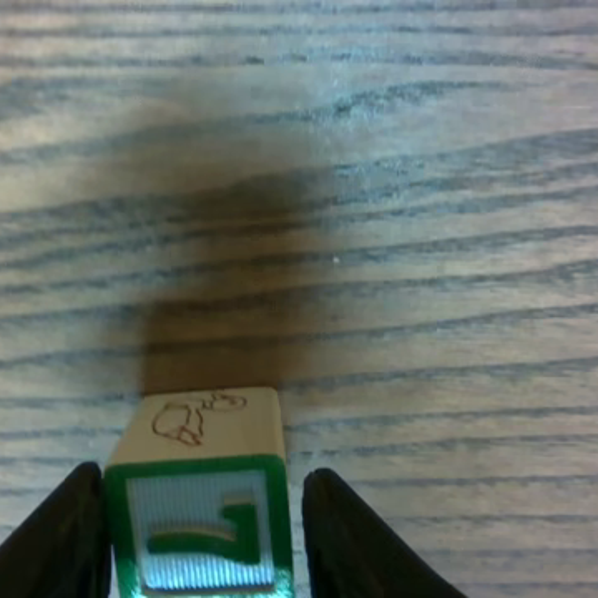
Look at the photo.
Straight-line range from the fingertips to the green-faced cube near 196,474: 13 mm.
